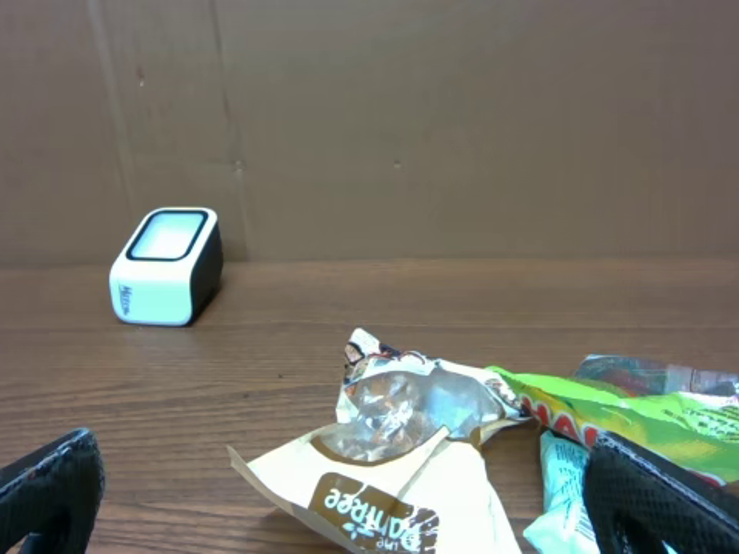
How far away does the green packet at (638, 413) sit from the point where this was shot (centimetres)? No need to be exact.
The camera is 28 centimetres from the green packet at (638, 413).
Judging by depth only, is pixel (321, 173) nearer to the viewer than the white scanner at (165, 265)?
nope
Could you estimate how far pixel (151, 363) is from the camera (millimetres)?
Maybe 445 millimetres.
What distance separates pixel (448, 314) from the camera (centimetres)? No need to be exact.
Depth: 51 centimetres.
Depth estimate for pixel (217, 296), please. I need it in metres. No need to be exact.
I'd say 0.56 metres.
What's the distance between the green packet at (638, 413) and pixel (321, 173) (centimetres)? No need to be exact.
They're about 43 centimetres apart.
